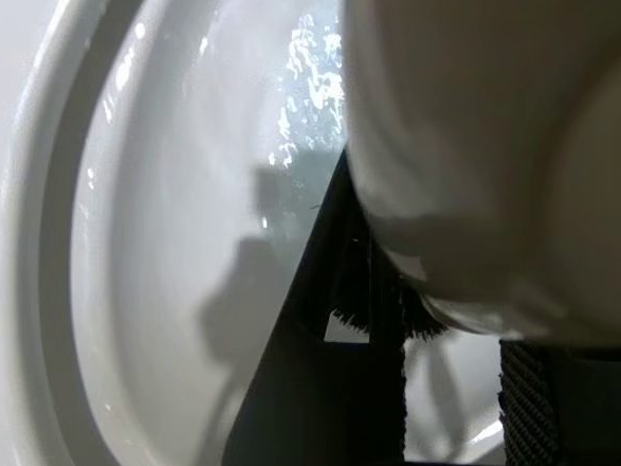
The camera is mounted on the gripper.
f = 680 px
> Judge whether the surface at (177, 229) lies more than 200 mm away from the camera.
yes
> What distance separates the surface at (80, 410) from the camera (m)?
0.318 m
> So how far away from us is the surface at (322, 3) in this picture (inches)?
15.3 in
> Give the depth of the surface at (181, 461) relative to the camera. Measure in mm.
347 mm
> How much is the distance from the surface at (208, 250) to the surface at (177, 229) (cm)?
2.3 cm
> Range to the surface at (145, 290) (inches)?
14.0 in
